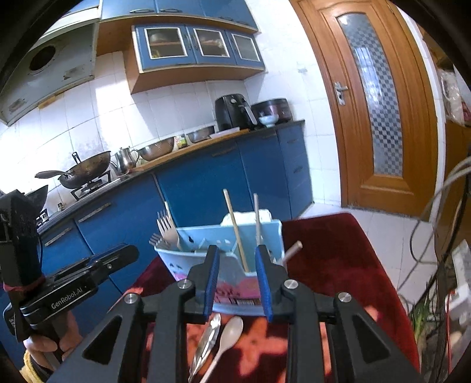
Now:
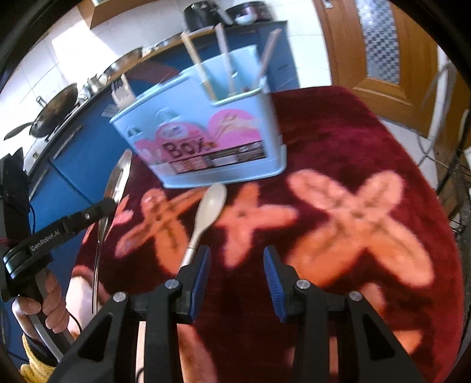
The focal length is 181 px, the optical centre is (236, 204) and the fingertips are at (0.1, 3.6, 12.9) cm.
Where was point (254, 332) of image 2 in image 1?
out of view
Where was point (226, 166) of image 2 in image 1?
[245, 305]
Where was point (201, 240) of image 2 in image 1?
[222, 356]
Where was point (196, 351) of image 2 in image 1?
out of view
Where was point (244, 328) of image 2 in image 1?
out of view
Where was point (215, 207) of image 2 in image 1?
[235, 336]
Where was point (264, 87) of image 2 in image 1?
[284, 257]
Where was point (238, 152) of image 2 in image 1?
[257, 300]
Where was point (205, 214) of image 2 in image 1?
[226, 339]
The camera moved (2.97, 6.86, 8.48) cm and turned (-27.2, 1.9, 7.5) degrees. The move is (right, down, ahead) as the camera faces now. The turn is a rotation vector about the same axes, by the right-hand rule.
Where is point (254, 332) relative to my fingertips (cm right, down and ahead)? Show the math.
Same point in image 1: out of view, so can't triangulate
Estimated depth ~ 11.1 cm
Right of the camera ~ 1.4 cm
Down from the camera ~ 9.6 cm
From the fingertips = (right, down, depth) - fingertips = (1.4, 9.6, 11.1) - (0.1, 3.6, 12.9) = (1.3, 6.0, -1.8) cm
Would closing now pinch that exact spot? no
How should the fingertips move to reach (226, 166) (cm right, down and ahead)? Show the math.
Same point in image 1: (245, 305)
Lens distortion: too large to triangulate
Estimated depth ~ 20.8 cm
Right of the camera = (x - centre x) * depth / focal length = (226 - 236) * 20.8 / 181 = -1.1 cm
Down from the camera = (y - centre y) * depth / focal length = (166 - 204) * 20.8 / 181 = -4.4 cm
From the fingertips = (right, down, depth) - fingertips = (-1.1, -4.4, 20.8) - (0.1, 3.6, 12.9) = (-1.2, -8.0, 7.9) cm
Would closing now pinch that exact spot? no
